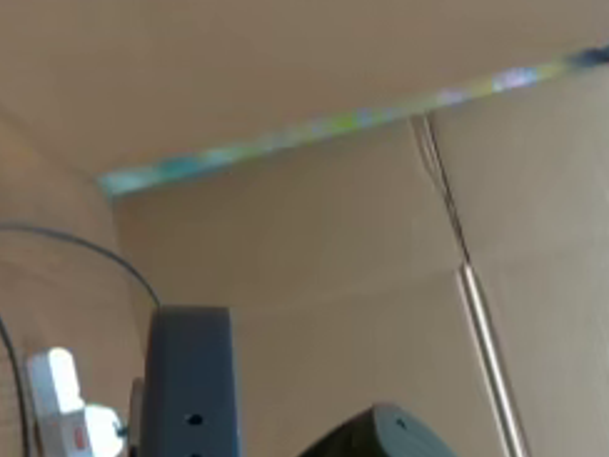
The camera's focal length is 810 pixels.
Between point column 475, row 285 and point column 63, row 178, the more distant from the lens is point column 475, row 285.
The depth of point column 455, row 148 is 110 cm.
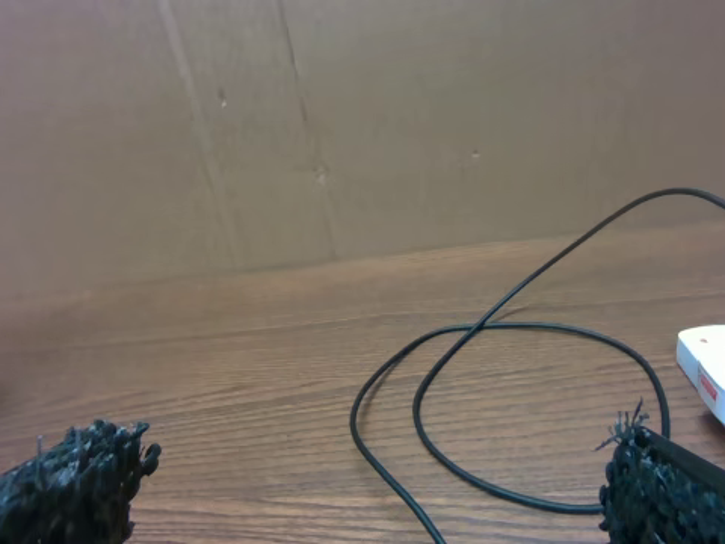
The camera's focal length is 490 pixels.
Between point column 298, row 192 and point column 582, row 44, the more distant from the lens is point column 298, row 192.
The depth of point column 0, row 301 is 81 cm.
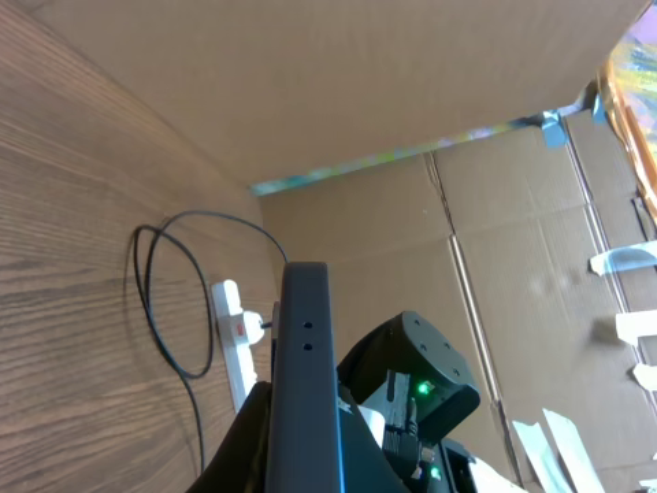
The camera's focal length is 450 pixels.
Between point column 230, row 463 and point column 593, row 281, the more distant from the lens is point column 593, row 281.
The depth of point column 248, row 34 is 54 cm.
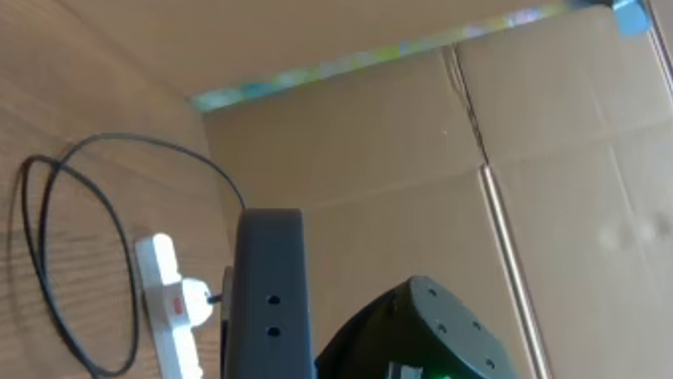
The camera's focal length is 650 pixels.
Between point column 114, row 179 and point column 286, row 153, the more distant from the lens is point column 286, row 153.
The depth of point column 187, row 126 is 101 cm.
